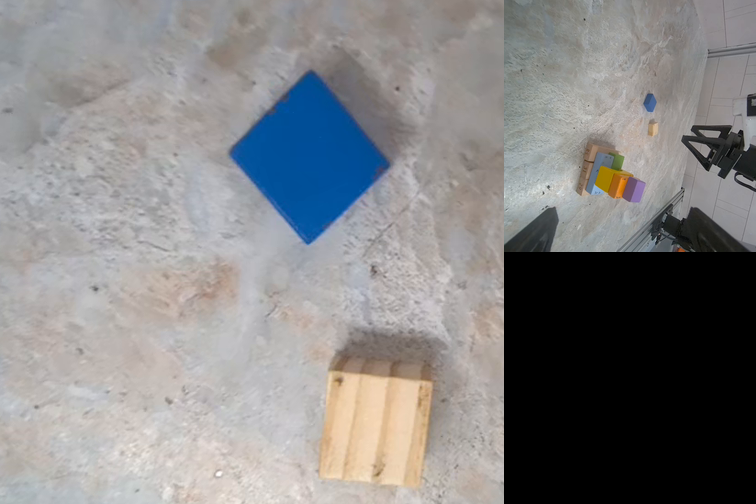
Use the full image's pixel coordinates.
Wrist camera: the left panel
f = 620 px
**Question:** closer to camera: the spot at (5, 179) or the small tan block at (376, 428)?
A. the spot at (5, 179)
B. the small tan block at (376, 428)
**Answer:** B.

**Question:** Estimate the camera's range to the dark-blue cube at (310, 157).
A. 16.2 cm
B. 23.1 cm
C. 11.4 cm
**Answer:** A.

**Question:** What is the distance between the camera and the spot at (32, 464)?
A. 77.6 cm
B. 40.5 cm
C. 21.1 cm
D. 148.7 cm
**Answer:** C.

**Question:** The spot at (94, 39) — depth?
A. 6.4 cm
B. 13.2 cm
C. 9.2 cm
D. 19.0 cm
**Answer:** D.

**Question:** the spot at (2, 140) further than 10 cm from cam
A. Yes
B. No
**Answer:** A.

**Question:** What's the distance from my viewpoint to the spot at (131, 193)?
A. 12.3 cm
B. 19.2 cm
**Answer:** B.

